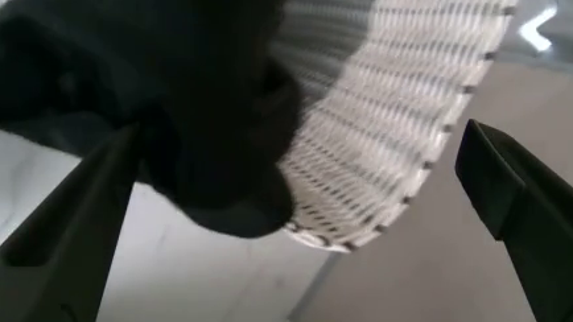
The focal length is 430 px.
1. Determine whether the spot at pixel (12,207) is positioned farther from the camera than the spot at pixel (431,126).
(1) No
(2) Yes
2
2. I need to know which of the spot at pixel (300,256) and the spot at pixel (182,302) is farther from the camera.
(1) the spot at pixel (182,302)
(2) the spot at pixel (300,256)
2
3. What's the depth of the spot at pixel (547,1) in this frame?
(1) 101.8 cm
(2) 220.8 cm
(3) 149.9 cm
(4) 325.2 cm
1
